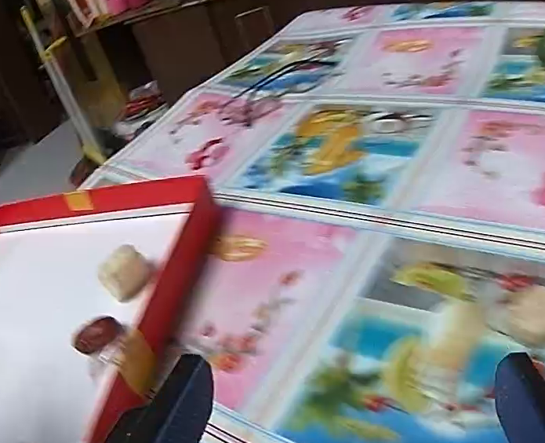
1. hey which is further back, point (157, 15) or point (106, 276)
point (157, 15)
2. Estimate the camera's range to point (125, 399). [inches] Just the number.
8.3
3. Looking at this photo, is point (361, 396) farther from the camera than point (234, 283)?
No
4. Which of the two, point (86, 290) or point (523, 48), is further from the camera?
point (523, 48)
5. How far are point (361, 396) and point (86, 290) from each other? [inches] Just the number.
7.7
